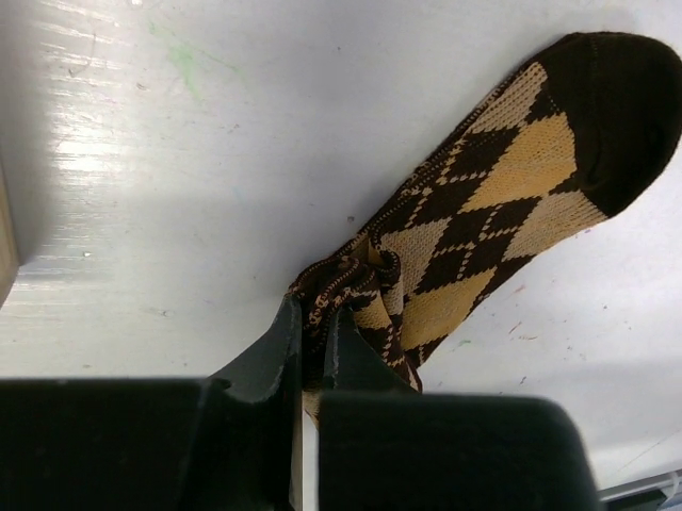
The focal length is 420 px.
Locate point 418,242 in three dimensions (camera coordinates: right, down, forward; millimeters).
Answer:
(30, -6, 160)

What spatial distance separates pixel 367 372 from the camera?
0.272ft

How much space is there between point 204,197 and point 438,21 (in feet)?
0.299

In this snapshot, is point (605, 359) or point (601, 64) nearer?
point (601, 64)

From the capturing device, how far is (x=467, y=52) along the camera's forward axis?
13.5 centimetres

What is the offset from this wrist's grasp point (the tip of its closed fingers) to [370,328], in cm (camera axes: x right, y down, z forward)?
(1.7, 0.8, 0.1)

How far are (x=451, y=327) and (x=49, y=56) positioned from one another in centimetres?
16.9

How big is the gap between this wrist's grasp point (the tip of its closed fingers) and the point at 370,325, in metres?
0.018

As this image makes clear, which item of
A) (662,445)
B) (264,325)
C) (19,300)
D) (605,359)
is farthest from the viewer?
(662,445)

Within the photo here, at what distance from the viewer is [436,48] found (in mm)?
131

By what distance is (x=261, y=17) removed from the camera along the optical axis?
0.368ft

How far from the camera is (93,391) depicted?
0.111 feet

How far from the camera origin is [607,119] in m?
0.150

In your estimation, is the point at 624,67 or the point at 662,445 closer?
the point at 624,67

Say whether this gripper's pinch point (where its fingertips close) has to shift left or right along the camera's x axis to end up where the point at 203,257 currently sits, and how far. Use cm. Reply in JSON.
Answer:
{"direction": "left", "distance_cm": 4.2}

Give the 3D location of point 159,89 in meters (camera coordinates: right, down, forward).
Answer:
(-0.050, -0.046, 0.114)

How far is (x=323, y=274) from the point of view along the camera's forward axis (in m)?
0.149

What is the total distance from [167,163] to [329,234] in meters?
0.061

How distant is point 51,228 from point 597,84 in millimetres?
185

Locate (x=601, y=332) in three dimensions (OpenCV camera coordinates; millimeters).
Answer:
(160, 45, 252)

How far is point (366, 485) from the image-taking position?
3.0 cm

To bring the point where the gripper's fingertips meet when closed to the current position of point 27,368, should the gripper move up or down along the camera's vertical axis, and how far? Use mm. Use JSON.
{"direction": "down", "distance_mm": 22}

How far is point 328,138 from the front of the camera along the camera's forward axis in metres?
0.136

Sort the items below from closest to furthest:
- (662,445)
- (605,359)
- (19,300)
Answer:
(19,300) < (605,359) < (662,445)

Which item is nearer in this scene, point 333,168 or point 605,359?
point 333,168

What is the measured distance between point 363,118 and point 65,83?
8.4cm

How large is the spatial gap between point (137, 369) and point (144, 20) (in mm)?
123
